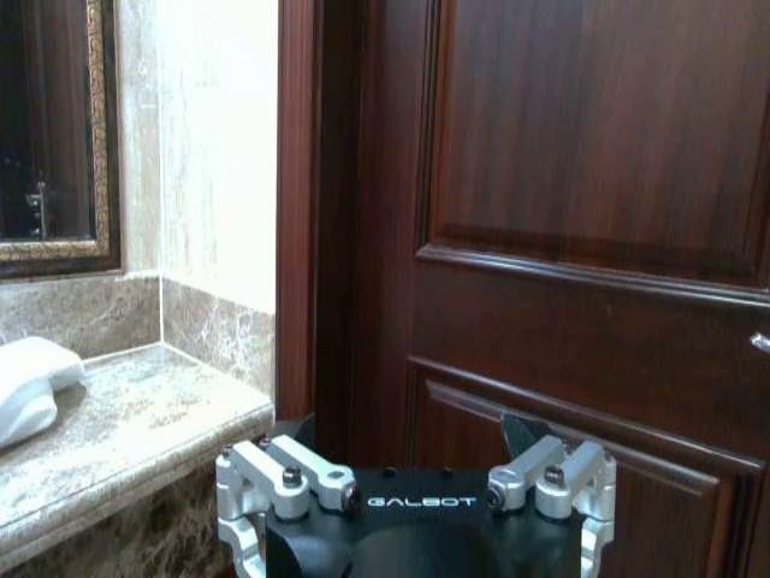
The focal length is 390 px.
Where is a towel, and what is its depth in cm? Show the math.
Location: (30, 384)
Edge pixels: (42, 337), (42, 430)
Apparent size = 430 − 337 = 93 px
True size ≈ 12.5 cm
Depth = focal length × true size / apparent size = 390 × 12.5 / 93 = 52.4 cm
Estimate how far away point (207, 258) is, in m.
0.77
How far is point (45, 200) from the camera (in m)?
0.70
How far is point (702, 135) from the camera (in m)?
0.43
